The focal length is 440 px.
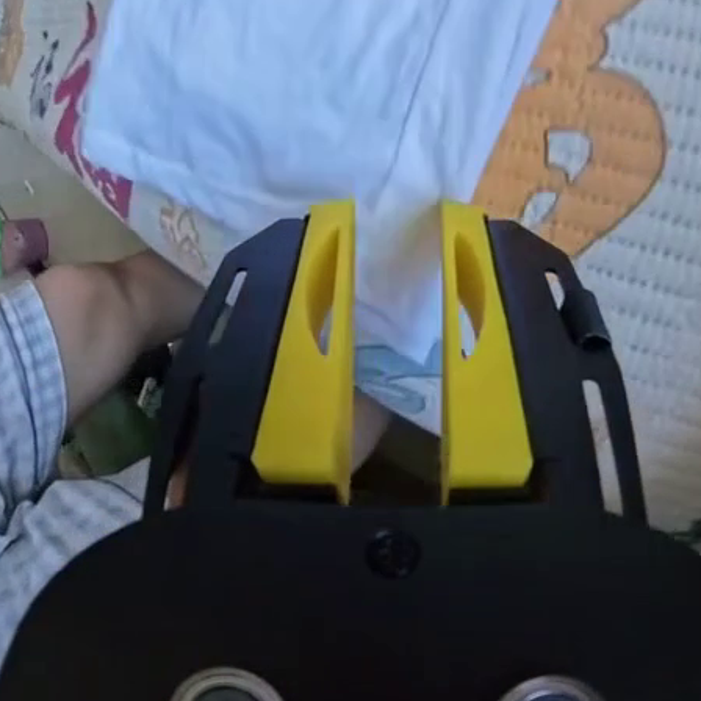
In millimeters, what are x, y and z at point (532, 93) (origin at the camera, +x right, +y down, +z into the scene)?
(64, -87, 125)

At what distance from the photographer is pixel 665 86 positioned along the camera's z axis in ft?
0.33

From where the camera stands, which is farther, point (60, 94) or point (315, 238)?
point (60, 94)

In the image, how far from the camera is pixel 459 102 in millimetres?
139

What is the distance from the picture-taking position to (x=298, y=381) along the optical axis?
0.256 feet

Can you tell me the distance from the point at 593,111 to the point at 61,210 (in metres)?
1.91

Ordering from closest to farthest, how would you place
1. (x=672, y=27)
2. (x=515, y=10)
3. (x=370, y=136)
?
1. (x=672, y=27)
2. (x=515, y=10)
3. (x=370, y=136)

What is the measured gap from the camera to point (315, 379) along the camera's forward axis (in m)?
0.08

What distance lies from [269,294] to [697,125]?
14.1 centimetres

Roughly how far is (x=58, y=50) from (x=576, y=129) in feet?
1.49

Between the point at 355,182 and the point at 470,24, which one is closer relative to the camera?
the point at 470,24

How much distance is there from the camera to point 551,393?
71 millimetres

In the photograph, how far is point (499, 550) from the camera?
53mm

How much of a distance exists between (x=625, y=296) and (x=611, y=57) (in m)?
0.09

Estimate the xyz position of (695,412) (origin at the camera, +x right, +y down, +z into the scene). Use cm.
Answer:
(13.4, 3.4, 14.4)

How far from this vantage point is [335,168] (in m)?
0.18

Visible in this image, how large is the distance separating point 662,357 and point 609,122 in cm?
9.0

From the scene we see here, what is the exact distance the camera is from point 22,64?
361 millimetres

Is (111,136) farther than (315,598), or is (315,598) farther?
(111,136)

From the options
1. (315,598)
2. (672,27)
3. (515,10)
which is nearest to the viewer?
(315,598)

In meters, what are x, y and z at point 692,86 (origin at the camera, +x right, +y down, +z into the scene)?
(0.111, -0.077, 0.095)

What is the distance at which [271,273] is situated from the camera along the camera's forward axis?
0.10m

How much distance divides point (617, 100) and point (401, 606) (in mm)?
151
